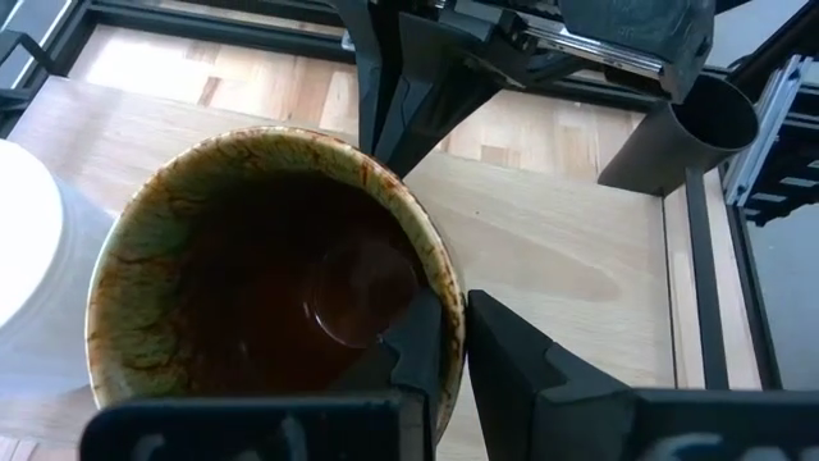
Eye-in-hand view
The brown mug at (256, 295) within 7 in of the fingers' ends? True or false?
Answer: True.
